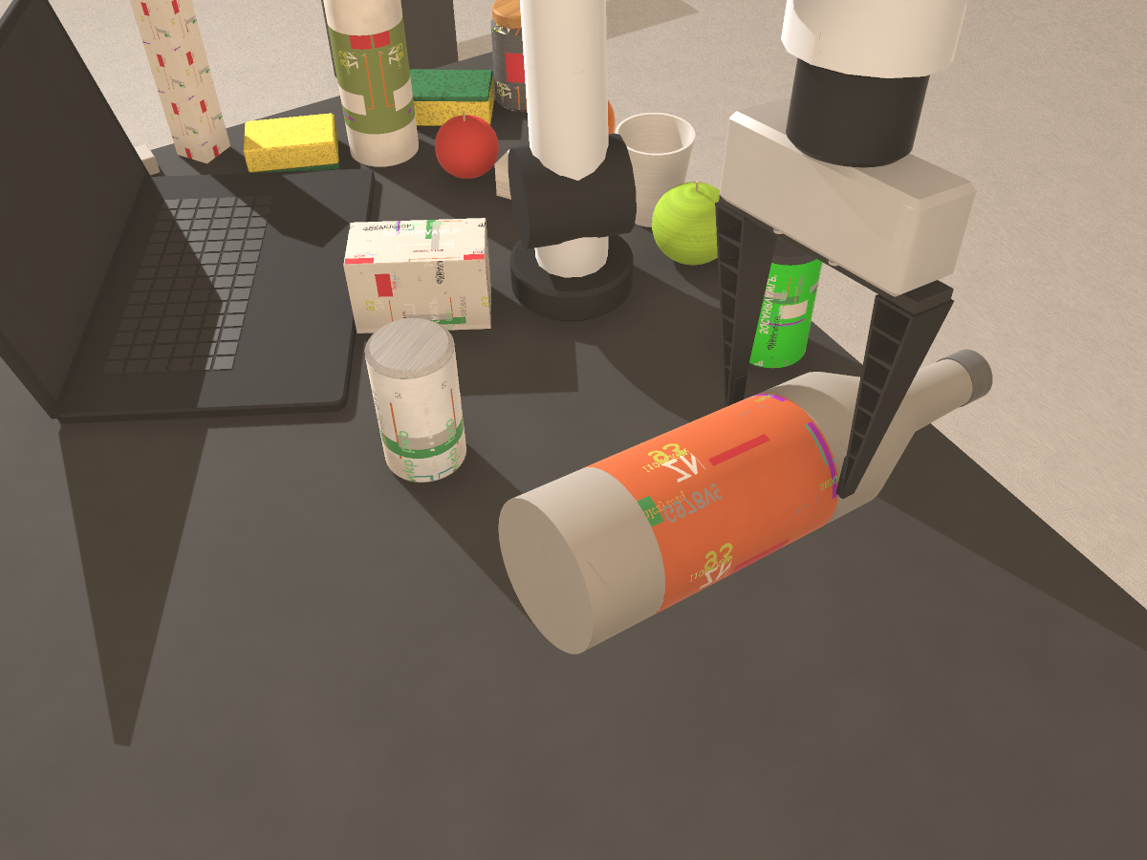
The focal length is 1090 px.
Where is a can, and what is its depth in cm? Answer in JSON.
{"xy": [417, 398], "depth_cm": 80.1}
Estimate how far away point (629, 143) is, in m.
1.095
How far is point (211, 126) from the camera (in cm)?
118.3
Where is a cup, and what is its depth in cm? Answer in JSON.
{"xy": [656, 167], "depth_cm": 104.6}
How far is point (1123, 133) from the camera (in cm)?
262.6
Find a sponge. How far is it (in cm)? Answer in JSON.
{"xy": [292, 144], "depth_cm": 115.9}
